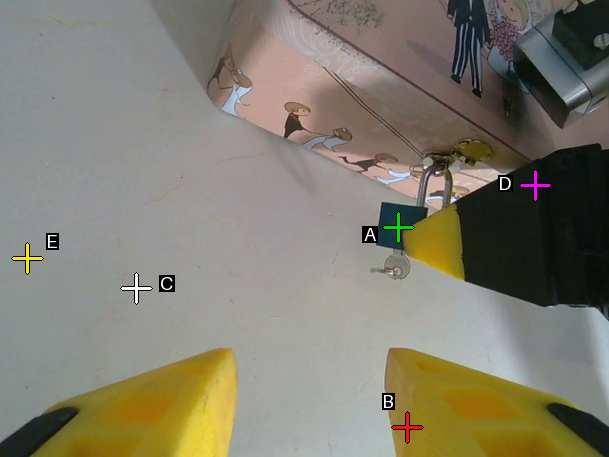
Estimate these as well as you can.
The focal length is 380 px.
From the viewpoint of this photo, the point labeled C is 17.0 centimeters away.
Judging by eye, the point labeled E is 15.1 centimeters from the camera.
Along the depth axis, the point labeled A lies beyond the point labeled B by 12.0 centimeters.
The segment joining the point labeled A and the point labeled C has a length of 13.1 centimeters.
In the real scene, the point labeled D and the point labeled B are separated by 10.5 centimeters, point to point.
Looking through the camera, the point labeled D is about 13.6 centimeters away.
